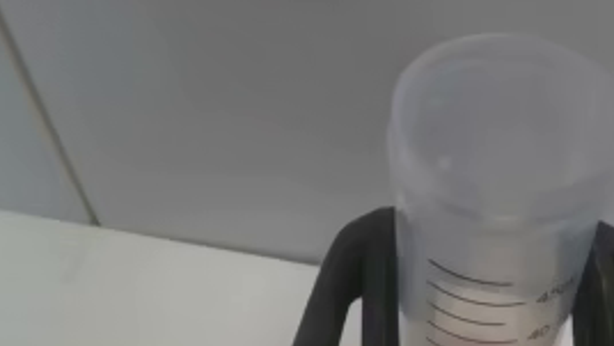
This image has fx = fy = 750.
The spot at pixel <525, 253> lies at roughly 10.1 centimetres from the camera.
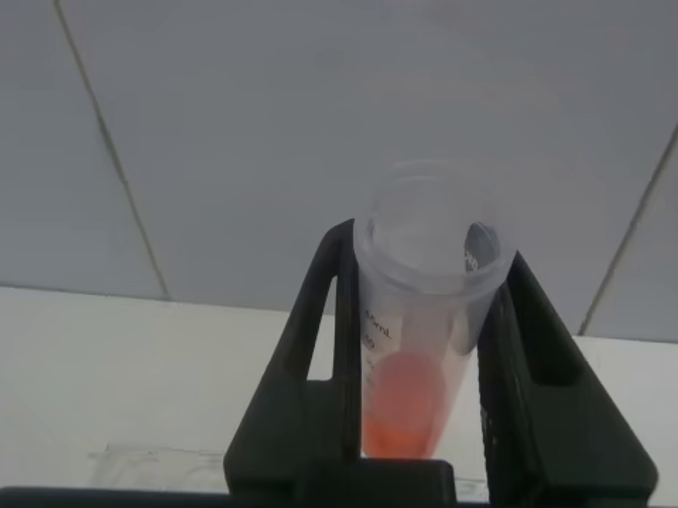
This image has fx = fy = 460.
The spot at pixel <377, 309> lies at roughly 10.0 centimetres from the camera.
